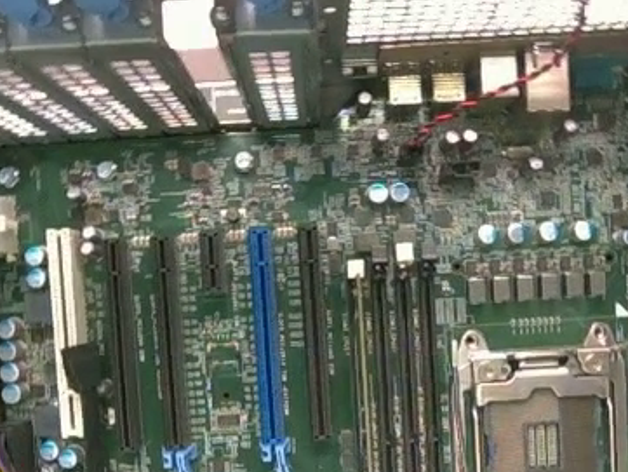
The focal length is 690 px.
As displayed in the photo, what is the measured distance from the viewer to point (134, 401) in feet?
0.946

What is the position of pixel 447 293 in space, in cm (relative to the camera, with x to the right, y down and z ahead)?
(5.8, 2.5, 29.3)

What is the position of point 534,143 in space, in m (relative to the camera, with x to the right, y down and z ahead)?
(0.095, -0.039, 0.297)

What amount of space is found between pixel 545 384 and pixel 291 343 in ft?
0.360

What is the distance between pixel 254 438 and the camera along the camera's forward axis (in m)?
0.290

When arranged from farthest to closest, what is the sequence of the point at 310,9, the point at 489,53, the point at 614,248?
the point at 614,248 > the point at 489,53 > the point at 310,9

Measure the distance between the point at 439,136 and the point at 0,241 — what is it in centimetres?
18.6

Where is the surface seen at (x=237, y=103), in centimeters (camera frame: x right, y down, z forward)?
(-2.8, -4.8, 26.1)

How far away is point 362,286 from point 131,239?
0.330ft

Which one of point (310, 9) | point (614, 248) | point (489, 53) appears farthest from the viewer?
point (614, 248)

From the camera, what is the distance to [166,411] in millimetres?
287

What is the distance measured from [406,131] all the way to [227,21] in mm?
124

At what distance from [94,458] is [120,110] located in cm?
14.2

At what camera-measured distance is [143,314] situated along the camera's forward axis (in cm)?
29.5

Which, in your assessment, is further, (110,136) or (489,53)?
(110,136)

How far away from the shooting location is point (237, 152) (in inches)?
11.78

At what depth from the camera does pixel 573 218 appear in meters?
0.294

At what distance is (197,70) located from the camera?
8.65 inches

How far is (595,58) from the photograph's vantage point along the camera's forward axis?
0.284 metres

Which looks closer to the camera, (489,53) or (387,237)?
(489,53)

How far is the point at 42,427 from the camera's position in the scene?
288mm

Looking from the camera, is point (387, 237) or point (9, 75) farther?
point (387, 237)

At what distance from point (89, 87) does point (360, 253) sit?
12.5 cm
